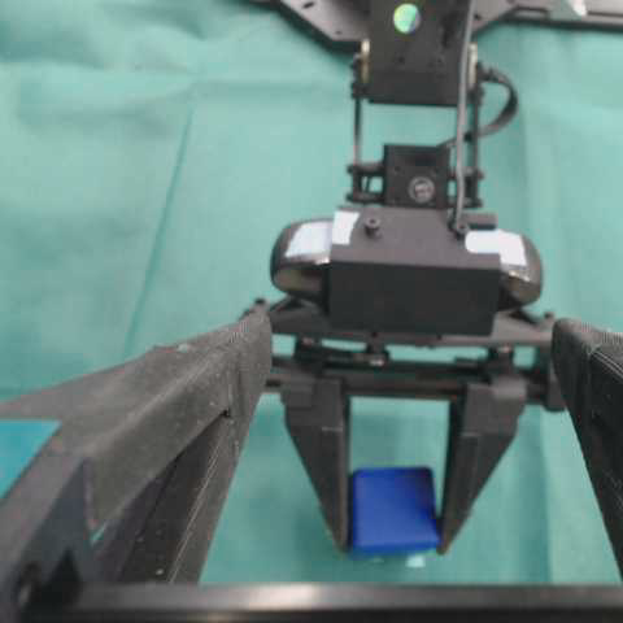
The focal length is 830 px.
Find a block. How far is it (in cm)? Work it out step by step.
Position in the image: (392, 510)
Endpoints: (392, 467), (394, 555)
Size in the image = √((394 - 392)² + (555 - 467)²) = 88 px
Actual size ≈ 4.2 cm
Depth = focal length × actual size / size in the image = 830 × 4.2 / 88 = 39.6 cm
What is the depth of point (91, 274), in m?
0.509
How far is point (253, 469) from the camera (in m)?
0.447
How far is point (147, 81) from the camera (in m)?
0.603
